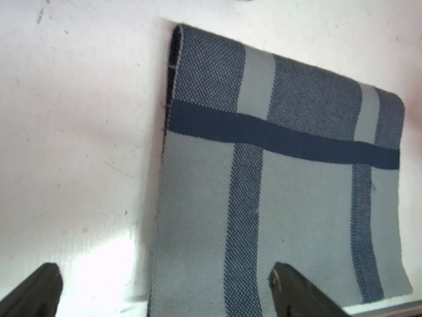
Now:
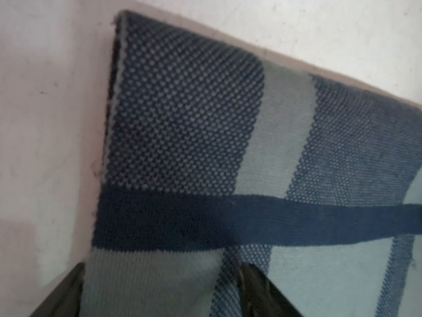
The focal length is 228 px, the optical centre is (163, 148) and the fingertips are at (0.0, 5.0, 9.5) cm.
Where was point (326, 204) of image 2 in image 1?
[294, 129]
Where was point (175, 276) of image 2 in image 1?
[209, 154]
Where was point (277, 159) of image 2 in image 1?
[258, 95]
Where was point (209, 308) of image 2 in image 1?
[229, 180]
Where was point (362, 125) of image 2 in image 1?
[307, 80]
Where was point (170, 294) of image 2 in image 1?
[207, 164]
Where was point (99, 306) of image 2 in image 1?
[171, 161]
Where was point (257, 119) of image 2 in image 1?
[244, 71]
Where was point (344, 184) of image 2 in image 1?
[304, 118]
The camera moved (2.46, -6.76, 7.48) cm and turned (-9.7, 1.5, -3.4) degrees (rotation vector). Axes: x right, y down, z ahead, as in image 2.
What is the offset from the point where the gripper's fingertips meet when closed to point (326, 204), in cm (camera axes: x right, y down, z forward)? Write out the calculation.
In image 1: (294, 129)
Lens distortion: small
Corrected for the turn = (294, 129) rotated by (9.7, -1.5, 3.4) degrees = (291, 98)
Disparity in y = 98 - 204 = -106 px
Pixels from centre = 98 - 148 = -50 px
Depth = (focal length · move down - pixels from centre · move ahead) / disparity = (228 · (-6.76) - (-50) · 7.48) / (-106) = (-1541.28 - (-374)) / (-106) = -1167.28 / (-106) = 11.0 cm
Right of the camera ≈ 7.9 cm
Down from the camera ≈ 2.5 cm
Offset = (right, down, depth) - fingertips = (7.9, 2.5, 11.0) - (0.0, 5.0, 9.5) = (7.9, -2.5, 1.5) cm
Between the fingers? no
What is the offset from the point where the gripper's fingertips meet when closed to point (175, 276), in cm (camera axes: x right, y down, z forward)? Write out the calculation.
In image 1: (209, 154)
Lens distortion: small
Corrected for the turn = (209, 154) rotated by (9.7, -1.5, 3.4) degrees = (204, 118)
Disparity in y = 118 - 276 = -158 px
Pixels from centre = 118 - 148 = -30 px
Depth = (focal length · move down - pixels from centre · move ahead) / disparity = (228 · (-6.76) - (-30) · 7.48) / (-158) = (-1541.28 - (-224.4)) / (-158) = -1316.88 / (-158) = 8.3 cm
Right of the camera ≈ 0.4 cm
Down from the camera ≈ 4.4 cm
Offset = (right, down, depth) - fingertips = (0.4, 4.4, 8.3) - (0.0, 5.0, 9.5) = (0.4, -0.6, -1.2) cm
Between the fingers? maybe
